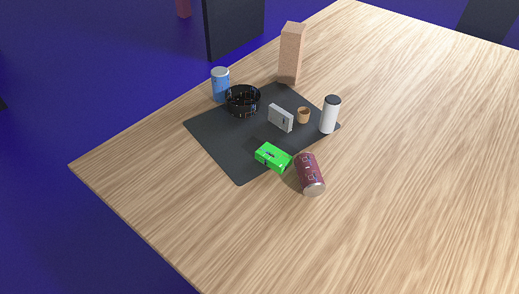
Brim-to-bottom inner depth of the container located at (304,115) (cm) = 3.9
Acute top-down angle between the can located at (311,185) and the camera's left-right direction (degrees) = 81
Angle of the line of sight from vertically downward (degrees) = 43
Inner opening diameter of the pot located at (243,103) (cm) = 12.7
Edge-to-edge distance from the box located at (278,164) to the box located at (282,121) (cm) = 10.1
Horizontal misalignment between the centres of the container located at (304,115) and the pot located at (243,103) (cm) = 22.1
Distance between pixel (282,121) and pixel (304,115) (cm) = 8.3
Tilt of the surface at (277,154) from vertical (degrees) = 90
